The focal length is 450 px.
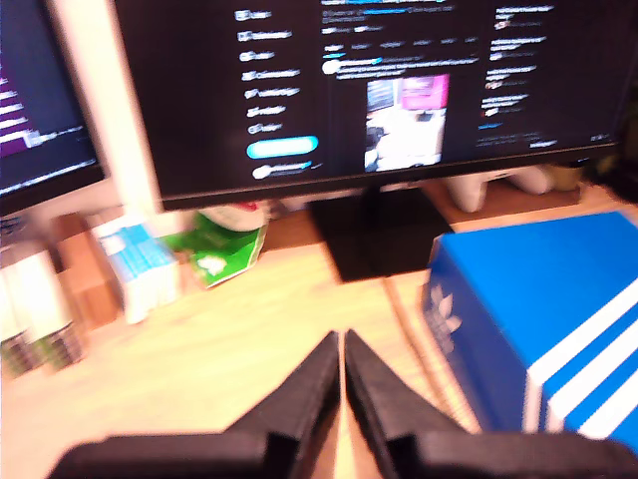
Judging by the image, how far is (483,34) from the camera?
45.4cm

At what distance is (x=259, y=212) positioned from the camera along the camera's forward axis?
21.76 inches

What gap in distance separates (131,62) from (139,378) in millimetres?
286

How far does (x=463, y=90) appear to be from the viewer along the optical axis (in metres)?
0.48

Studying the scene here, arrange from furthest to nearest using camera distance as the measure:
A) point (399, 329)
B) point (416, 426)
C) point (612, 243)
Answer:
point (399, 329) → point (612, 243) → point (416, 426)

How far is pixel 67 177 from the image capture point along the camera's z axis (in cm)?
45.4

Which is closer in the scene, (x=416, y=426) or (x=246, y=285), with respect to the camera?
(x=416, y=426)

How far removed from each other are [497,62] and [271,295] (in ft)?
1.15

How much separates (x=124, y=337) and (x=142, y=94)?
0.799 ft

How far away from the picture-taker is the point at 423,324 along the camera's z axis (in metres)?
0.49

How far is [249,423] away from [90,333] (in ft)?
1.50

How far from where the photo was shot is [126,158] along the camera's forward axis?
1.667ft

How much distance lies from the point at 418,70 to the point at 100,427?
0.44 m

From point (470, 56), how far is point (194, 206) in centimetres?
32.0

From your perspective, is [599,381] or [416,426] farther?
[599,381]

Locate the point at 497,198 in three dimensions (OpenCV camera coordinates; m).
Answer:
(0.261, -0.079, 0.705)

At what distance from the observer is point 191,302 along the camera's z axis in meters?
0.51

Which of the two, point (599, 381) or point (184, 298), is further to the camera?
point (184, 298)

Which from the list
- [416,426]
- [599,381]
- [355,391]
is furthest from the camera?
[599,381]

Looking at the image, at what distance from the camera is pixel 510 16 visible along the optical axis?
451 mm

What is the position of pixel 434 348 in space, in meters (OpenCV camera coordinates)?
(0.106, 0.103, 0.462)

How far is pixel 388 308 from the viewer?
1.664 ft

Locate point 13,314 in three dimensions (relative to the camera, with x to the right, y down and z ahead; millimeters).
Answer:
(-294, 62, 421)
